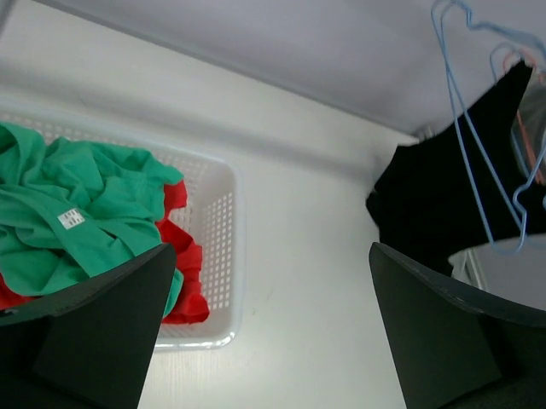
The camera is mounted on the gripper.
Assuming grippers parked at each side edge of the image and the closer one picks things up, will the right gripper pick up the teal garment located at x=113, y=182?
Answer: no
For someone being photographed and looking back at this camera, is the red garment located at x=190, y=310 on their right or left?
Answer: right
